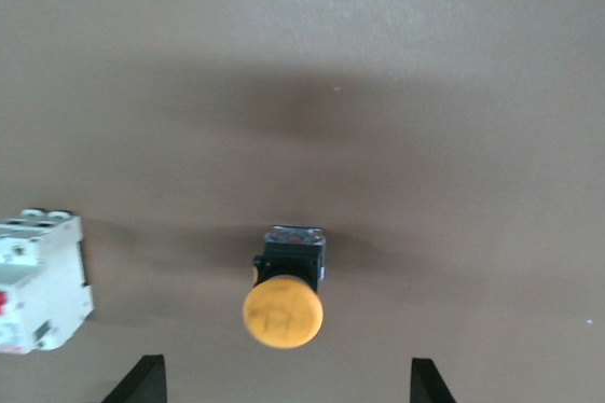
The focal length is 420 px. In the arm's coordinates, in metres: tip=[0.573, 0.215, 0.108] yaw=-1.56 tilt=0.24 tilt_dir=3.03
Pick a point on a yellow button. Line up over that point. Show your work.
Yellow button: pixel (282, 309)
Where the gripper would land: (298, 317)
Error right in the picture ≈ -0.007 m
Error up in the picture ≈ 0.004 m
Picture right, in the arm's axes = (cos(yaw), sin(yaw)) = (cos(-1.56), sin(-1.56)) = (0.011, -1.000)
Picture up, in the arm's axes = (-sin(yaw), cos(yaw)) = (1.000, 0.011)
Move = error right * picture right + error up * picture up = -0.007 * (0.011, -1.000) + 0.004 * (1.000, 0.011) = (0.004, 0.007) m
New position = tip + move = (0.573, 0.215) + (0.004, 0.007) = (0.577, 0.222) m
Distance to move = sqrt(0.004^2 + 0.007^2) = 0.008 m
Lined up to begin with (within 0.02 m)? 0.008 < 0.02, so yes
